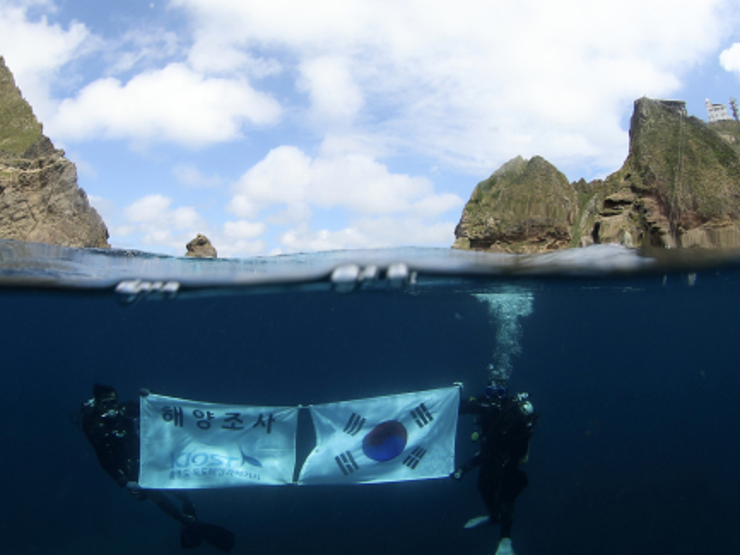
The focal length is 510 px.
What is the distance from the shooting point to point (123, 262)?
32.6 ft

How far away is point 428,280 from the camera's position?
11843mm

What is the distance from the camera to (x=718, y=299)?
15336 millimetres

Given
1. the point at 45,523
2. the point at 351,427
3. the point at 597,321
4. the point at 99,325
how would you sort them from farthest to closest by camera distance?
the point at 597,321
the point at 99,325
the point at 45,523
the point at 351,427

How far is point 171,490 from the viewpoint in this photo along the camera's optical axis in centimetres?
867

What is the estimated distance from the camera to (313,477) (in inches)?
306

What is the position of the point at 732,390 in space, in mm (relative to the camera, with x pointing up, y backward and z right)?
(-4010, -19565, 12735)

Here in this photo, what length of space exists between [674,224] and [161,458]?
1237 centimetres

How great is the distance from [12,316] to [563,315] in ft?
58.0

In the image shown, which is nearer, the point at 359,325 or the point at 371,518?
the point at 371,518

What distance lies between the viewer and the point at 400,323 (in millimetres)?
17309

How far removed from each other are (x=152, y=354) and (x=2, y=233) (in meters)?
6.54

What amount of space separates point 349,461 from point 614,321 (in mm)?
13450

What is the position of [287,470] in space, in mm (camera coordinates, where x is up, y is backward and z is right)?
(-3007, -7822, -1295)

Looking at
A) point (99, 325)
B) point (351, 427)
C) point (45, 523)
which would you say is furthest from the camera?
point (99, 325)

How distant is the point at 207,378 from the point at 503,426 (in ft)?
49.6

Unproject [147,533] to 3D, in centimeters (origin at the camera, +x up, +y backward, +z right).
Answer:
(-641, -1219, -556)

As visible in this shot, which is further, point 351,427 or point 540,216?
point 540,216

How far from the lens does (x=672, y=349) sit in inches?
760

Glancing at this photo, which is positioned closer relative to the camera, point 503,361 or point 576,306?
point 576,306

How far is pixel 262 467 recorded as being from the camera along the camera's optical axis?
307 inches

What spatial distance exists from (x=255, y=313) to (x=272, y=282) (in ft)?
11.5

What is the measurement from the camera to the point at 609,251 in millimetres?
10343
